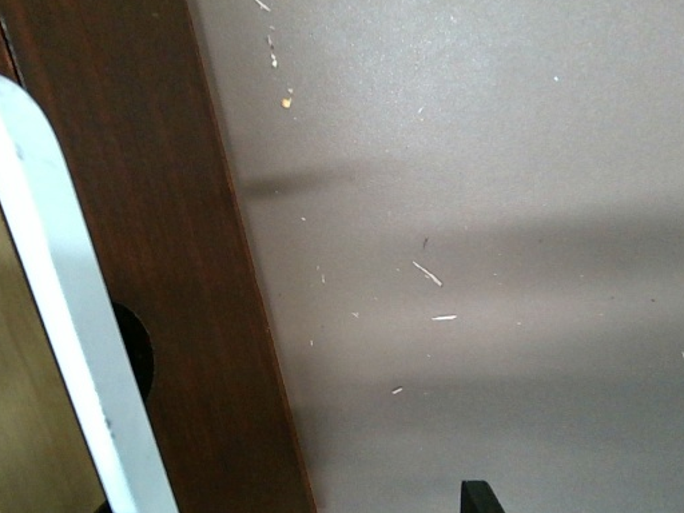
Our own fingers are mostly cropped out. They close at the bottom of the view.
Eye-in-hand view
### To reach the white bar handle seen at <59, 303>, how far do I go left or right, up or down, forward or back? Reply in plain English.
To bring the fingertips to the white bar handle seen at <59, 303>, the gripper must move 0.050 meters to the left, 0.065 meters up and 0.050 meters back.

